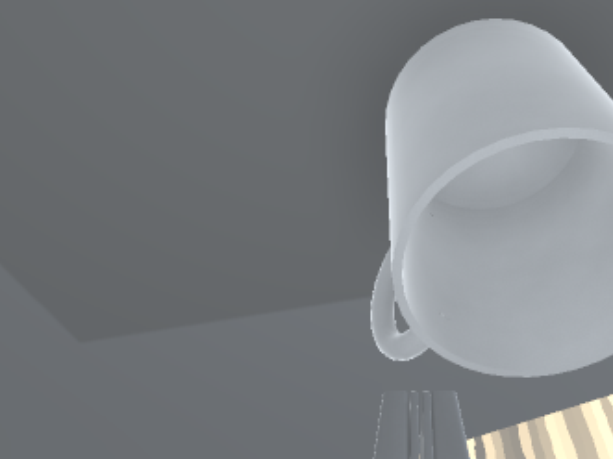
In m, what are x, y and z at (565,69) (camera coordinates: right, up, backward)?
(0.086, 0.054, -0.195)

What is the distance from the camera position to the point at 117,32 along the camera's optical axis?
0.265 meters

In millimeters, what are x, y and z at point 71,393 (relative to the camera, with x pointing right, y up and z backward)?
(-134, -96, -385)

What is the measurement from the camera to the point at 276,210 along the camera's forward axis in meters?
0.304

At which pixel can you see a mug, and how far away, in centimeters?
[523,215], 27.3 centimeters

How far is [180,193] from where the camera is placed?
11.96 inches

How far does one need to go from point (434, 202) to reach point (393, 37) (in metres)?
0.077

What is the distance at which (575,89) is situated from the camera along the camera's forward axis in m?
0.177

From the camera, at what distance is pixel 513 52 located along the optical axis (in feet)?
0.674

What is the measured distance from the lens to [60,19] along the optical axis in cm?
26.5

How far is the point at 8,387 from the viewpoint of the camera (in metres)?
0.386

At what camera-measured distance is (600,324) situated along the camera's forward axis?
20.0 centimetres
